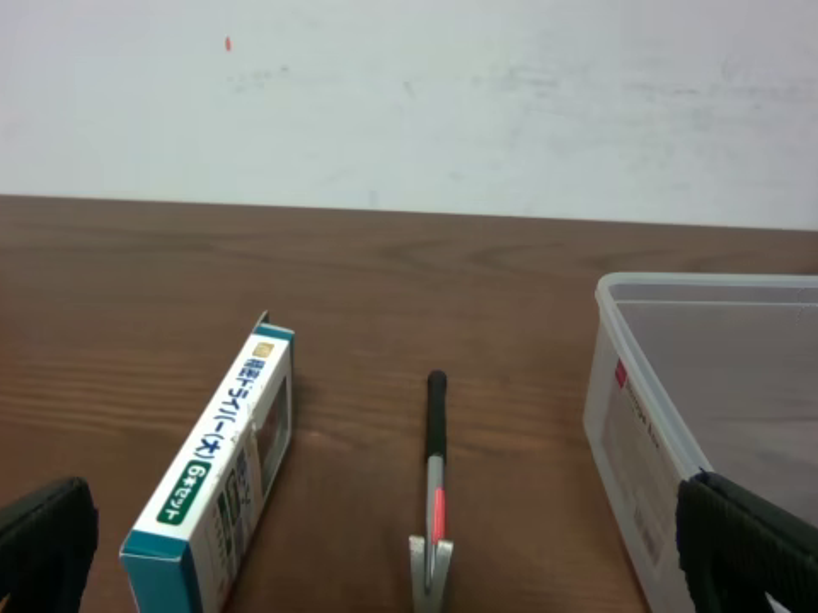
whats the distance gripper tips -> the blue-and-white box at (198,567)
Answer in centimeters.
Approximately 14 centimeters.
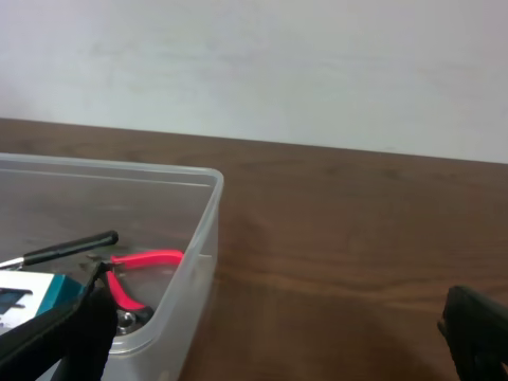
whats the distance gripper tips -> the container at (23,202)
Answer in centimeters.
Approximately 37 centimeters.
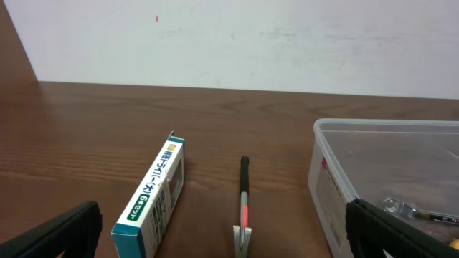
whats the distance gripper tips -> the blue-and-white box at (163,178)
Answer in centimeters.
Approximately 16 centimeters.
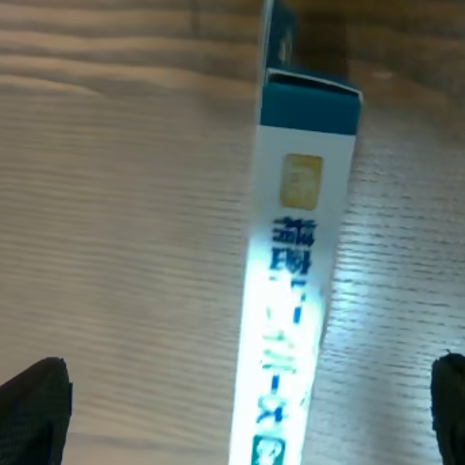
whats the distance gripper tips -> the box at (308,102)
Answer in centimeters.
Approximately 6 centimeters.
